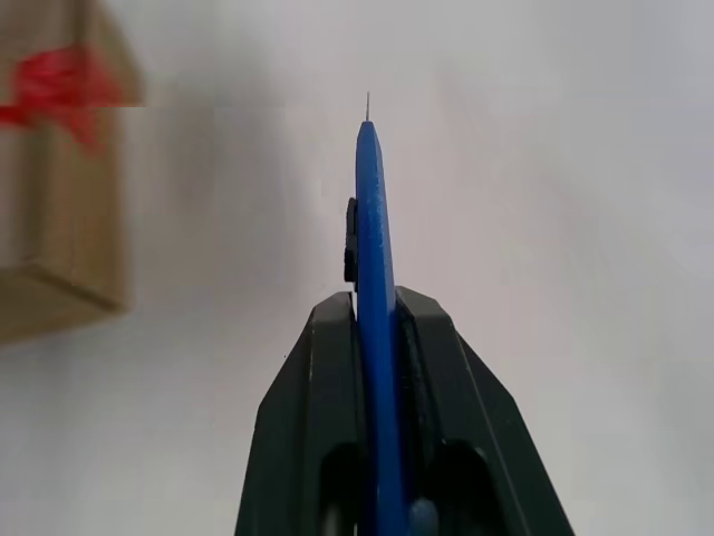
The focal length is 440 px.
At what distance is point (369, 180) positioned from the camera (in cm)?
9.9

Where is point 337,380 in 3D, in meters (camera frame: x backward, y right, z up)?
(-0.063, -0.001, -0.017)

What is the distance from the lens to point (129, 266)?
0.22m

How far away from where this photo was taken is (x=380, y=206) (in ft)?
0.31

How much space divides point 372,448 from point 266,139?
0.688 ft

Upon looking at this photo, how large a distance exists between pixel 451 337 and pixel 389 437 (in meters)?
0.02

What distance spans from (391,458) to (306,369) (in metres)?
0.02

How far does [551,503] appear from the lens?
0.05m

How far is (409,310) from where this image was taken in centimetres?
7.5

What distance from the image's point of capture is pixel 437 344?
6.8cm

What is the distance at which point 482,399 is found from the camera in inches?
2.46

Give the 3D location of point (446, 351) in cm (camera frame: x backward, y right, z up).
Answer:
(-6.7, 1.5, -1.3)

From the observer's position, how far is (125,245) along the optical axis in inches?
8.60

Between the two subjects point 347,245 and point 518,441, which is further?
point 347,245

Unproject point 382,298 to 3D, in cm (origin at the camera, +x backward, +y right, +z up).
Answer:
(-7.6, 0.6, -0.6)

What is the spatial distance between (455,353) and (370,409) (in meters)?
0.01

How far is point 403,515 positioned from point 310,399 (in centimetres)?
2.0

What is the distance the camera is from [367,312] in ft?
0.25
